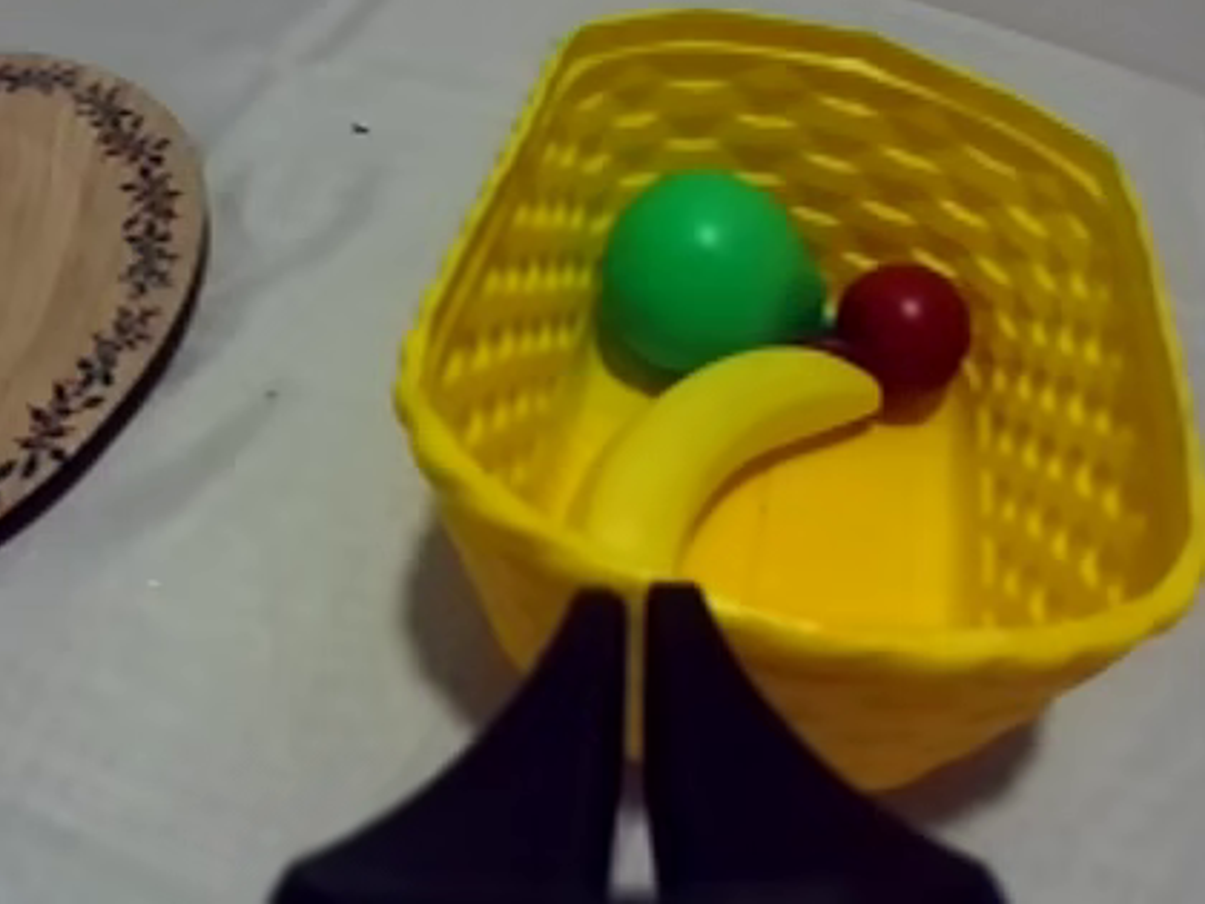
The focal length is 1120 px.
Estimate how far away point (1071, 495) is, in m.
0.298
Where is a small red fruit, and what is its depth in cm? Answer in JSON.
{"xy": [905, 322], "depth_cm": 36.1}
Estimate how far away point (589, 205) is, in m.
0.347
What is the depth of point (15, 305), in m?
0.347
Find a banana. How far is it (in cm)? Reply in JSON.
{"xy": [718, 443], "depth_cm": 32.2}
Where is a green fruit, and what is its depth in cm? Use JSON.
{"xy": [710, 271], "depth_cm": 34.2}
